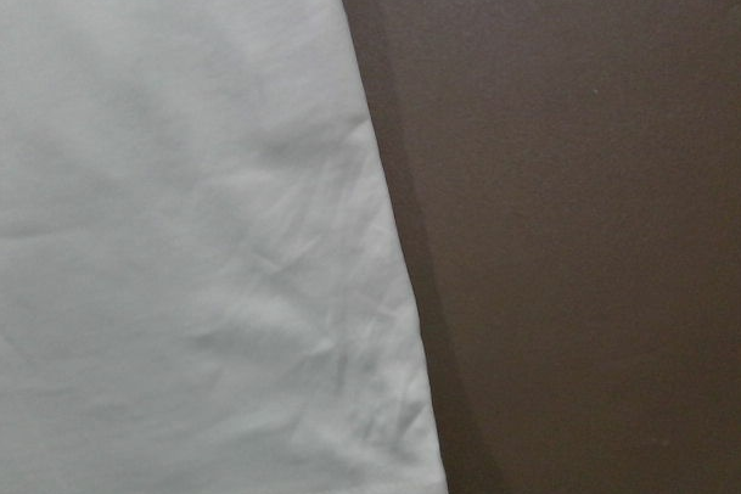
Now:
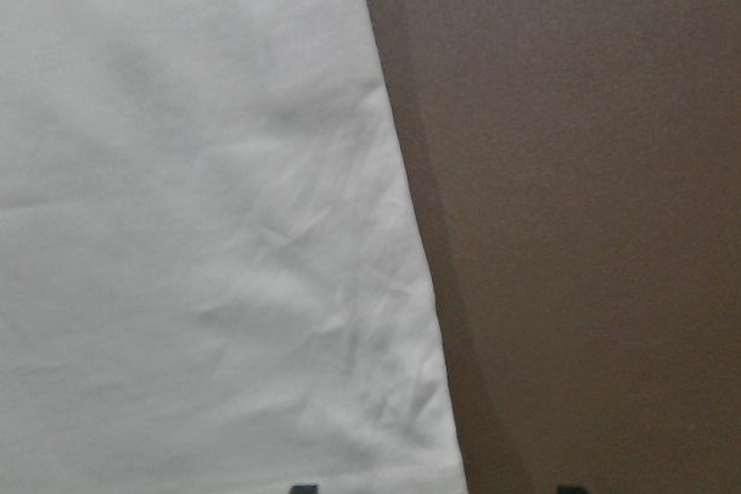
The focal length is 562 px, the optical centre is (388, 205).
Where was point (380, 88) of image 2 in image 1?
[366, 122]
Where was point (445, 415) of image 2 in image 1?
[430, 434]
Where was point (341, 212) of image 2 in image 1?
[330, 240]
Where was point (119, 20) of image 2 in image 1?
[120, 59]
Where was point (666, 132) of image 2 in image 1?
[637, 161]
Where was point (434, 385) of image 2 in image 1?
[419, 405]
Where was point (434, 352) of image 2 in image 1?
[419, 373]
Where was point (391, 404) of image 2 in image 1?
[378, 423]
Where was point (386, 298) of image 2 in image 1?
[373, 322]
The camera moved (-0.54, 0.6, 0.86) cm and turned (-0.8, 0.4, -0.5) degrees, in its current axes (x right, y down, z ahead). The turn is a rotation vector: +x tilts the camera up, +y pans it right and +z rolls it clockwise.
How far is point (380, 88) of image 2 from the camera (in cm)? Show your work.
Same point in image 1: (366, 122)
Lens distortion: small
Without the rotation = (366, 122) rotated by (0.8, -0.4, 0.5) degrees = (363, 114)
Shift in y = 114 − 88 = 26 px
Pixels from centre = 114 − 205 = -91 px
Depth = (focal length × move down − pixels from centre × move ahead) ÷ shift = (562 × 0.6 − (-91) × 0.86) ÷ 26 = (337.2 − (-78.26)) ÷ 26 = 415.46 ÷ 26 = 16.0 cm
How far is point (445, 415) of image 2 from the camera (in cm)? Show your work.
Same point in image 1: (430, 434)
Lens distortion: small
Without the rotation = (430, 434) rotated by (0.8, -0.4, 0.5) degrees = (424, 425)
Shift in x = 424 − 445 = -21 px
Pixels from centre = 424 − 388 = 36 px
Depth = (focal length × move right − pixels from centre × move ahead) ÷ shift = (562 × (-0.54) − 36 × 0.86) ÷ (-21) = (-303.48 − 30.96) ÷ (-21) = -334.44 ÷ (-21) = 15.9 cm
